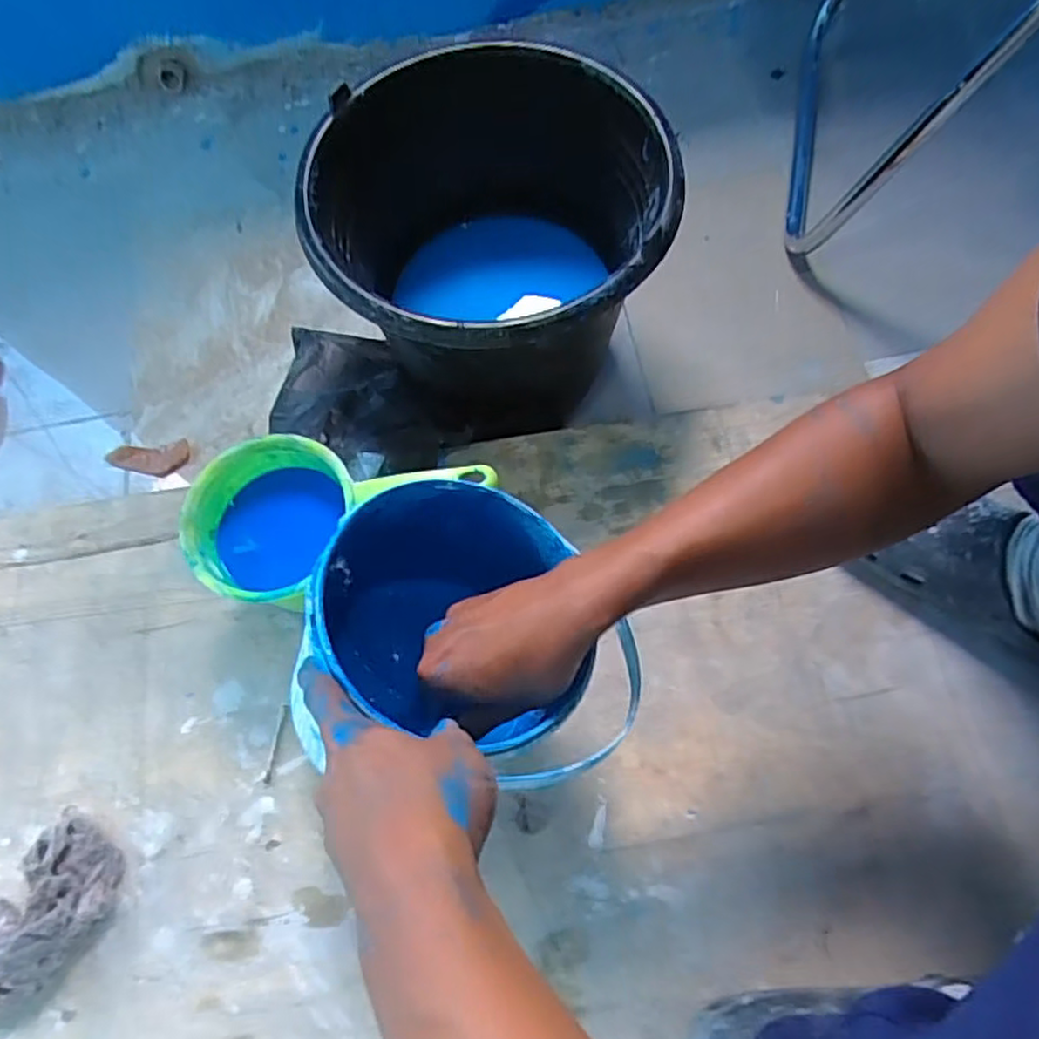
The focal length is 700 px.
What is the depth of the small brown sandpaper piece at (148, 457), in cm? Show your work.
Opposite edges: (106, 462), (192, 454)
True size ≈ 10.0 cm
Size in pixels = √((192 - 106)² + (462 - 454)²) = 86 px
Distance = focal length · true size / size in pixels = 700 · 10.0 / 86 = 81.4 cm
